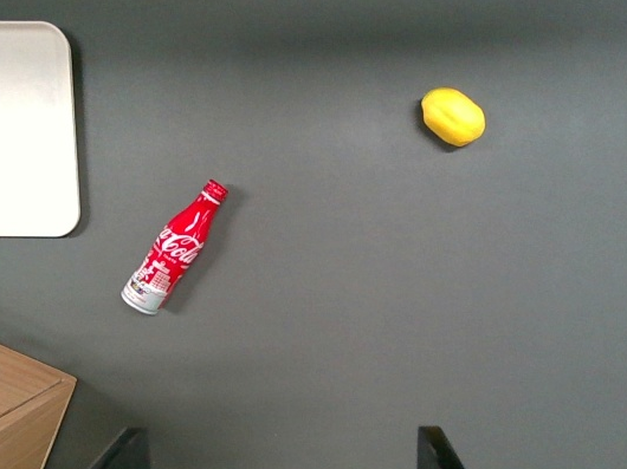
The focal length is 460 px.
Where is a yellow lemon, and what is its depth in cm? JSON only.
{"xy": [452, 116], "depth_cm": 53.4}
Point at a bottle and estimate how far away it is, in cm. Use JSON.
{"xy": [179, 242], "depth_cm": 55.5}
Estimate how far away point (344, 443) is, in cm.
63.9
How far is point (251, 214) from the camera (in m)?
0.599
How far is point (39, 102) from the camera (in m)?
0.583
